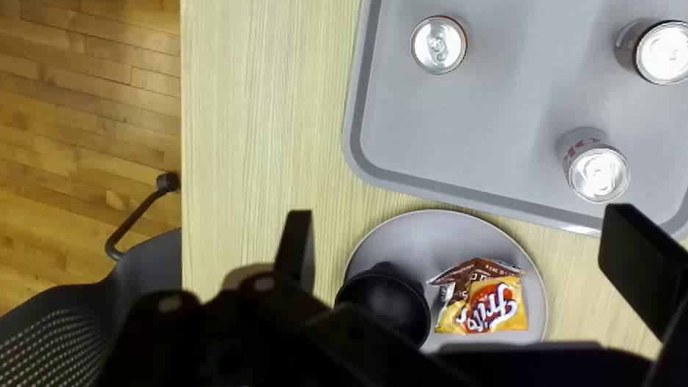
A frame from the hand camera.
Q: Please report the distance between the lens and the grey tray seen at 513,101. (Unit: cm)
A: 60.3 cm.
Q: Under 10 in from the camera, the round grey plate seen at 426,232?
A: No.
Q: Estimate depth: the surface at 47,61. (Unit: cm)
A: 161.6 cm.
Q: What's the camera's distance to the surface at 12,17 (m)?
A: 1.599 m.
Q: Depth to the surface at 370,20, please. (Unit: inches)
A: 24.0 in.
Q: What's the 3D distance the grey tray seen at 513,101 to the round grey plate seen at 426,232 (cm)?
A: 19.6 cm.
